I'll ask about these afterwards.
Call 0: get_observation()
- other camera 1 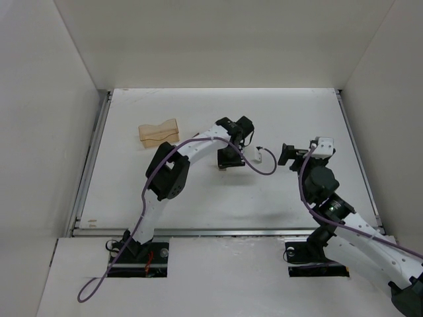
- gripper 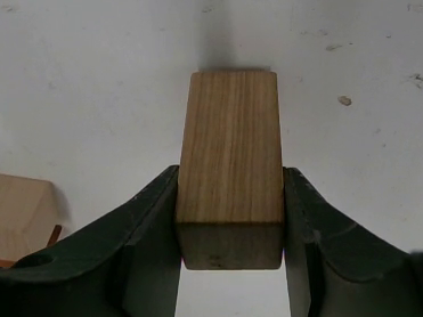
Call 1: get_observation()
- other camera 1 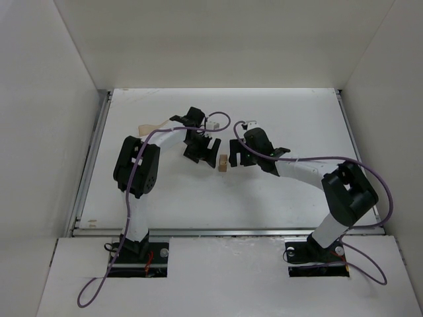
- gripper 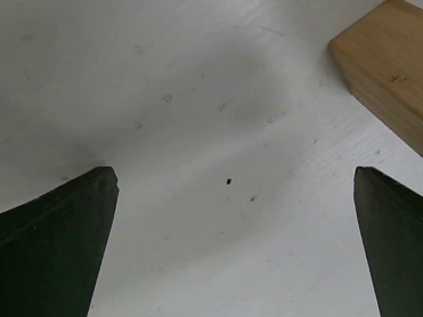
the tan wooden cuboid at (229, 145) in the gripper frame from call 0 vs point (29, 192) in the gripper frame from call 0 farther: point (29, 192) in the gripper frame from call 0
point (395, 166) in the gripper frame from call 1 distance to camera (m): 0.203
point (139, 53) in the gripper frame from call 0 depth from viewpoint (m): 0.157
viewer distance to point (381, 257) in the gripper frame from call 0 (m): 0.073
